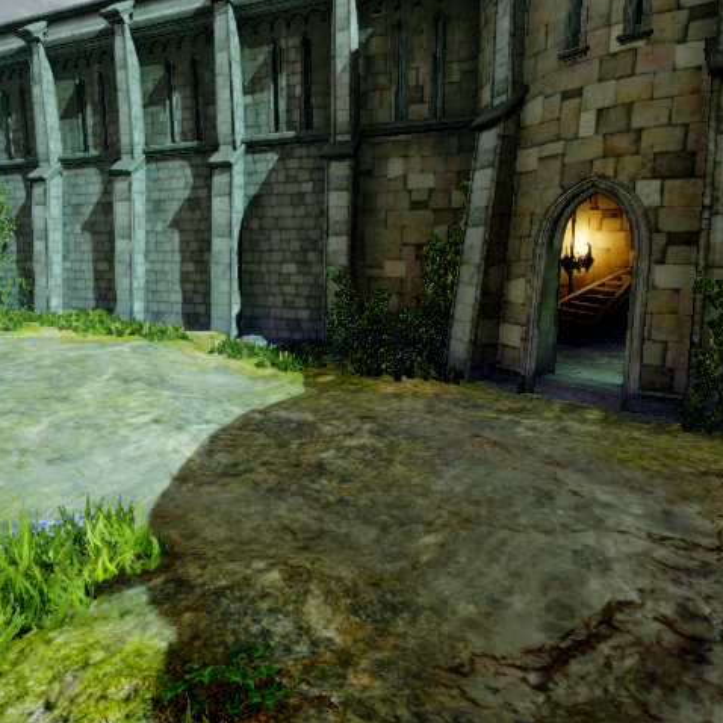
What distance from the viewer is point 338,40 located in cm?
1165

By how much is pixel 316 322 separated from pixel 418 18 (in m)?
8.04

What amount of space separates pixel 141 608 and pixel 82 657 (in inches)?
18.0

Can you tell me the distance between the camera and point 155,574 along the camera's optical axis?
360 cm

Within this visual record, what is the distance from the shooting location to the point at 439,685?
2.87 metres

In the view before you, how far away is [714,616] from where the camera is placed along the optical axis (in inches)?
137

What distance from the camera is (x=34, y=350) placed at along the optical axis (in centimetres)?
1099

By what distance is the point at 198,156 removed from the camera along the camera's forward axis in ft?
46.8

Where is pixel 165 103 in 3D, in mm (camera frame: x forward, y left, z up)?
(14388, 5961, 7894)

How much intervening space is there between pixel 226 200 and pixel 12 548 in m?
11.5

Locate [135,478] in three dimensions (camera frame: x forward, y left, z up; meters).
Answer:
(5.38, 2.42, -1.24)

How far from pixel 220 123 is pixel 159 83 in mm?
2905

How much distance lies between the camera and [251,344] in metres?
12.8

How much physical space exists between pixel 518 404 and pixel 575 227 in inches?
390

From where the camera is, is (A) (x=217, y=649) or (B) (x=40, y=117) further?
(B) (x=40, y=117)

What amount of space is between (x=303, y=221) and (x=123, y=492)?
961 cm

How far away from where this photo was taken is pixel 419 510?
195 inches

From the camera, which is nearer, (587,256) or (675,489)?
(675,489)

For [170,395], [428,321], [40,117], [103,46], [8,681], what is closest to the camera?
[8,681]

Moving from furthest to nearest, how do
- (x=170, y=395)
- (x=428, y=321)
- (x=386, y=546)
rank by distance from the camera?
(x=428, y=321) → (x=170, y=395) → (x=386, y=546)

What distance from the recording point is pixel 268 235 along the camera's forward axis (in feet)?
44.8

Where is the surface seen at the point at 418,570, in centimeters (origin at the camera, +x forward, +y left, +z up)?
(402, -46, -167)

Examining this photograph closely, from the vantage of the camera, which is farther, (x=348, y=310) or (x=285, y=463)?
(x=348, y=310)
